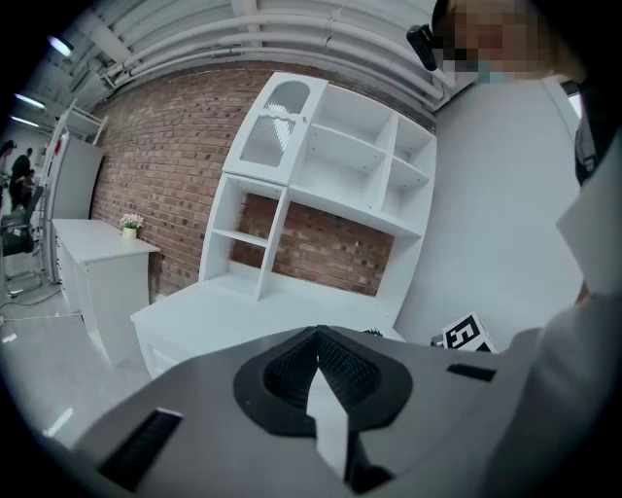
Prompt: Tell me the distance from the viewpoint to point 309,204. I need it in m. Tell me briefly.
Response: Point 309,204 sits about 0.758 m away.

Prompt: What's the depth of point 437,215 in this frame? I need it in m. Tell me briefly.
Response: About 0.873 m from the camera.

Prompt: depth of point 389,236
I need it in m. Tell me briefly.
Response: About 0.945 m from the camera.

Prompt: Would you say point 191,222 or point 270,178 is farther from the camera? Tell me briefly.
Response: Point 191,222 sits farther back.

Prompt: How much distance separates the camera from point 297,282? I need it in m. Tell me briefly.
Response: That's 0.819 m.

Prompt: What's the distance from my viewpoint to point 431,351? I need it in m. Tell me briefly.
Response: 0.056 m from the camera.

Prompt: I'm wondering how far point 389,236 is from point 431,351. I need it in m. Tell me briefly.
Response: I'd say 1.017 m.

